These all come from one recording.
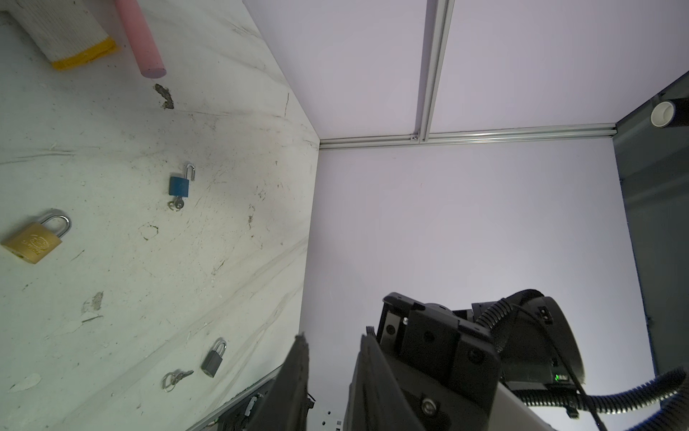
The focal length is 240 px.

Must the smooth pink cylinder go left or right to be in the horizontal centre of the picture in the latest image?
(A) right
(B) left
A

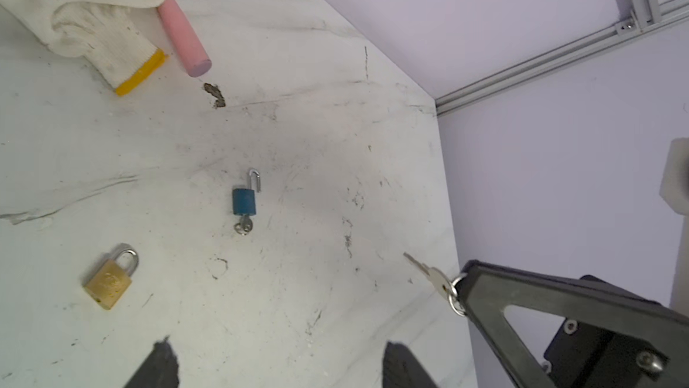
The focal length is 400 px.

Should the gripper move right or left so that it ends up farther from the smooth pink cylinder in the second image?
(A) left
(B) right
B

